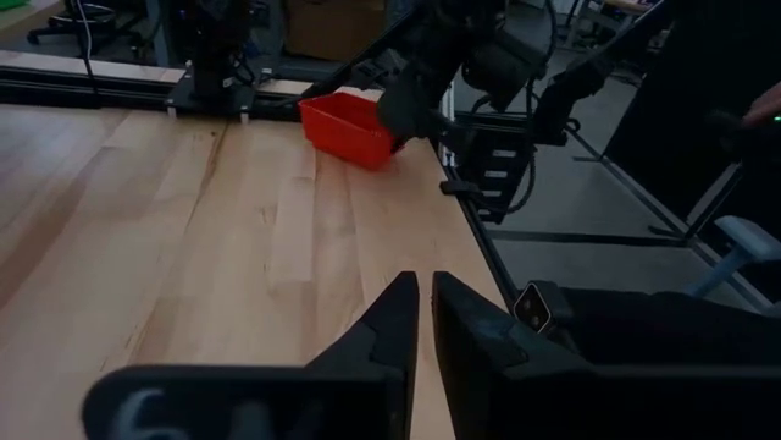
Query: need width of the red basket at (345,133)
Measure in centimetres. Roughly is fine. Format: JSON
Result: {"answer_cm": 15}
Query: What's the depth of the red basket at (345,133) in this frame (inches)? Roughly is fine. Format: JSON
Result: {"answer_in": 22}
